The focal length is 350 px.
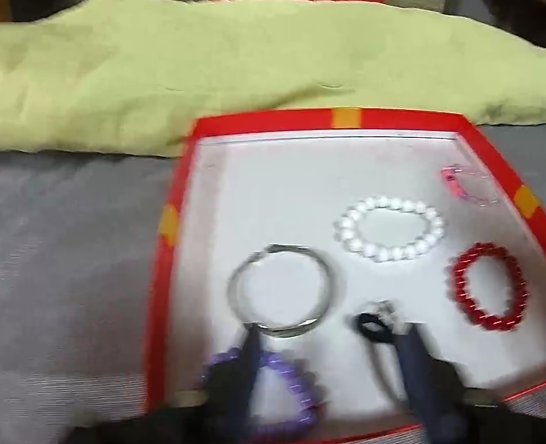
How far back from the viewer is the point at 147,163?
1.043 ft

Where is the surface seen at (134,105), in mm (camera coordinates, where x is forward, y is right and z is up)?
(282, -125, 102)

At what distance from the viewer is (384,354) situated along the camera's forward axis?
0.172 m

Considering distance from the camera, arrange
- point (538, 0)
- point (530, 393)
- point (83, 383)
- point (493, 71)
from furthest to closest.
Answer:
1. point (538, 0)
2. point (493, 71)
3. point (83, 383)
4. point (530, 393)

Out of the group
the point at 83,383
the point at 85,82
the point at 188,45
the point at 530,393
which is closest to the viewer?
the point at 530,393

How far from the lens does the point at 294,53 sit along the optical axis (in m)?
0.315

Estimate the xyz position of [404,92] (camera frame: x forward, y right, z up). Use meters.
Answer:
(0.332, 0.133, 0.137)

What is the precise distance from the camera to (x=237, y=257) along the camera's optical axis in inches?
8.99

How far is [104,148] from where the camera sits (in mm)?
304

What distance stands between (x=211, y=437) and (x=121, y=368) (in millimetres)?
136

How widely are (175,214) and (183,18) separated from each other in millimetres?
273

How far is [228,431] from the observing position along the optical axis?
0.075 meters

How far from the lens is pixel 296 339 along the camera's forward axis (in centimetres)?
18.4

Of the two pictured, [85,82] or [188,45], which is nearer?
[85,82]

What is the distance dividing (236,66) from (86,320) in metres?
0.243

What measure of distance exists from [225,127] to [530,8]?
1.015 meters

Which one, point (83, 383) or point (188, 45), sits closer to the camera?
point (83, 383)

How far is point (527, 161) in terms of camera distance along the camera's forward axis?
308 mm

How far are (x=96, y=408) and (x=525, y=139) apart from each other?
49.7cm

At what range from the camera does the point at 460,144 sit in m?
0.307

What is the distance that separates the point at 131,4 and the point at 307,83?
0.385m

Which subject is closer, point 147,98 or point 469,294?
point 469,294

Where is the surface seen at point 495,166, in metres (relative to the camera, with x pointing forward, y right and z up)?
(0.260, 0.192, 0.052)
